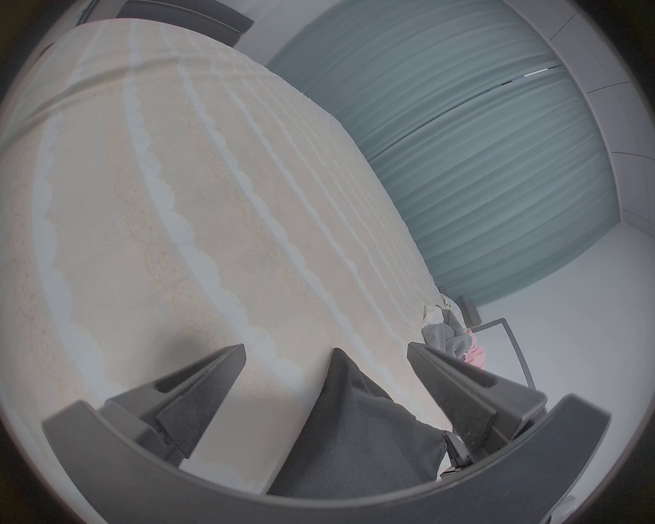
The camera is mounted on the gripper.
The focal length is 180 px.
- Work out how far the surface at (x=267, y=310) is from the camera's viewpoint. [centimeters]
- It's about 11.6 cm away.
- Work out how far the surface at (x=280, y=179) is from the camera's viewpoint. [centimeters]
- Around 19.2 cm.
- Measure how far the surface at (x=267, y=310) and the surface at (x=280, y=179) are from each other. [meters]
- Roughly 0.151 m.
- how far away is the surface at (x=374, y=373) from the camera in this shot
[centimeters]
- Maybe 17.8 cm.
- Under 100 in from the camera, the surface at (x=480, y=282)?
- Yes
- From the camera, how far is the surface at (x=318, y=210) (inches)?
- Estimated at 9.0 in.
